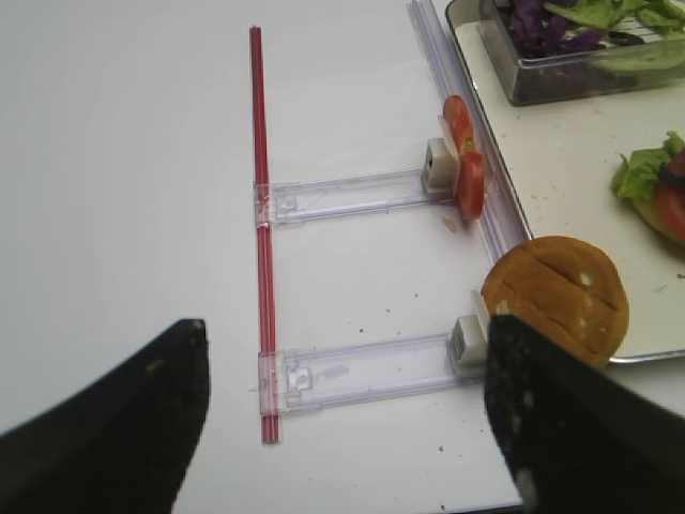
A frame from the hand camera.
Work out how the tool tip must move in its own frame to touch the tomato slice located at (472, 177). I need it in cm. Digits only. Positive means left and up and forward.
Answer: [-8.6, -2.2, 23.1]
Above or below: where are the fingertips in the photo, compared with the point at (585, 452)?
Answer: Above
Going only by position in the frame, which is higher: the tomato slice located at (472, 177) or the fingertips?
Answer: The tomato slice located at (472, 177)
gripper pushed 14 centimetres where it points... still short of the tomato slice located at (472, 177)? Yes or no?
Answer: Yes
